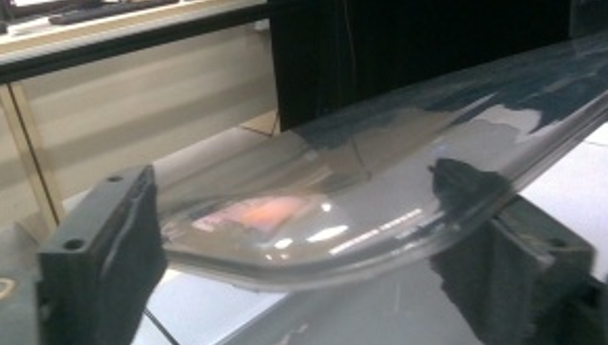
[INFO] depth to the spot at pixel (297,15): 4.4ft
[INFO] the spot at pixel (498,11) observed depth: 4.2ft
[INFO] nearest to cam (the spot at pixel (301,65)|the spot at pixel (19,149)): The spot at pixel (19,149)
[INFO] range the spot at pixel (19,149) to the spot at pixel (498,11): 4.5ft
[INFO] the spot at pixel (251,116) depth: 5.9ft
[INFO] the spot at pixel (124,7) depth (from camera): 4.8ft
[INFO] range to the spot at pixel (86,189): 4.5ft
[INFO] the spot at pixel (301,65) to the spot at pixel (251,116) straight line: 1.5ft
